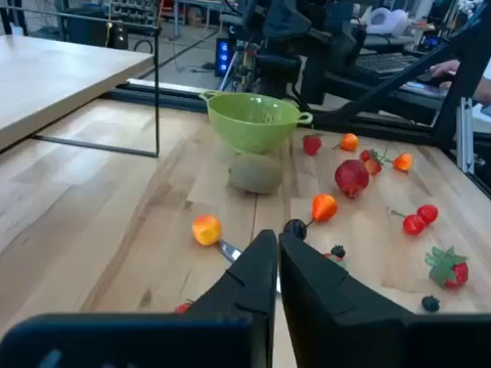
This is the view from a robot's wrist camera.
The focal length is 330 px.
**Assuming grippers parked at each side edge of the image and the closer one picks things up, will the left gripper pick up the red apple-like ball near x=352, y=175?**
No

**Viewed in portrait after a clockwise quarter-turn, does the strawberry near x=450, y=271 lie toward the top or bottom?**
Bottom

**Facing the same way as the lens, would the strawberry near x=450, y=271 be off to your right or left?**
Right

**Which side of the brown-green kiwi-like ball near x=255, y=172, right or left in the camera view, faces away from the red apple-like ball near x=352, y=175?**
Left

